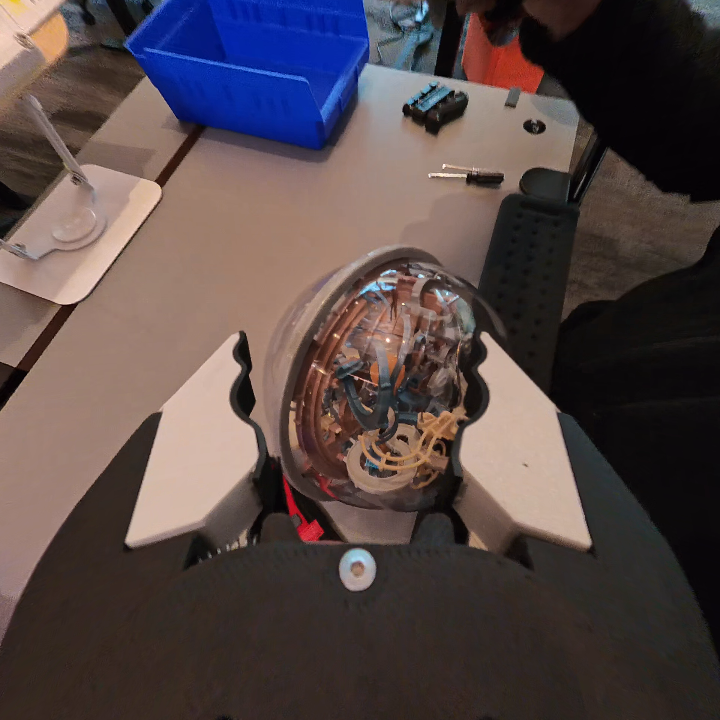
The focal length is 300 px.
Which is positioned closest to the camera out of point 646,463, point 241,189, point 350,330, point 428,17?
point 350,330

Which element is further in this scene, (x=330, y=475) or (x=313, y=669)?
(x=330, y=475)

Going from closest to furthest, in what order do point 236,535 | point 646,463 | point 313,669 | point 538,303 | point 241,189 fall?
point 313,669
point 236,535
point 646,463
point 538,303
point 241,189

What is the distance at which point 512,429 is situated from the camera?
80 mm

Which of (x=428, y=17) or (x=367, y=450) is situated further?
(x=428, y=17)

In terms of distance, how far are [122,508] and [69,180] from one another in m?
0.652

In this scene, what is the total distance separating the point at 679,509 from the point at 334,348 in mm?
252

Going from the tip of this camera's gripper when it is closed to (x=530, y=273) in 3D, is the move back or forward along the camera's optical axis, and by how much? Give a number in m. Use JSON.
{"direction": "forward", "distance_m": 0.224}

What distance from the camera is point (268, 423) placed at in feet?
1.135

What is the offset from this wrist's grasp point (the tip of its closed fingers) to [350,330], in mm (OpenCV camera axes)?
(-6, -1, 20)

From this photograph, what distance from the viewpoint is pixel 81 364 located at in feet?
1.238

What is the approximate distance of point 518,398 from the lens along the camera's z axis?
0.296 ft

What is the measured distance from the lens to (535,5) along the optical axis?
0.756 feet

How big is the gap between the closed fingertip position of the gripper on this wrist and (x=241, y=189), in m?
0.436

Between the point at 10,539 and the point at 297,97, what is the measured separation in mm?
617

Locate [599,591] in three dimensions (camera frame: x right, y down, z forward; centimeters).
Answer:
(4.0, 3.8, 5.0)

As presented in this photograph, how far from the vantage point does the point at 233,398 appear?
91 mm

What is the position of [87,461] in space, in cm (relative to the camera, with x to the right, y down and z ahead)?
(-30.6, 11.4, 34.0)

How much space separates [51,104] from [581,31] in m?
2.735

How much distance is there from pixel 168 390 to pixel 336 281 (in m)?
0.299

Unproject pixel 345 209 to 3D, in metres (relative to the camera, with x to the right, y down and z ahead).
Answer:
(-0.022, -0.222, 0.444)

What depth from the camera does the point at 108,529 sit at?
58 millimetres

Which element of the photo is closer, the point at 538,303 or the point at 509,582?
the point at 509,582

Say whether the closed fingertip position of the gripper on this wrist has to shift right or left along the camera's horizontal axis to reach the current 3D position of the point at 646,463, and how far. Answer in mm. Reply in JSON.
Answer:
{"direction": "right", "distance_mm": 210}

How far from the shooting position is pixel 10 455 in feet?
1.130

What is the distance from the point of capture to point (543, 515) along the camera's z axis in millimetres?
60

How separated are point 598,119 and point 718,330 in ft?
0.737
